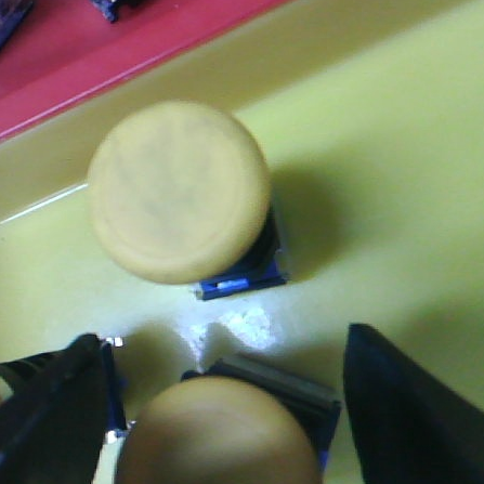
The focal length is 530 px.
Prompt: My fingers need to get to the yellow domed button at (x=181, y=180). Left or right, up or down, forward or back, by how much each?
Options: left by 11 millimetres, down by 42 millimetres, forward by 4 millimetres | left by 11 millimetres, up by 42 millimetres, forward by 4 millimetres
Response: left by 11 millimetres, up by 42 millimetres, forward by 4 millimetres

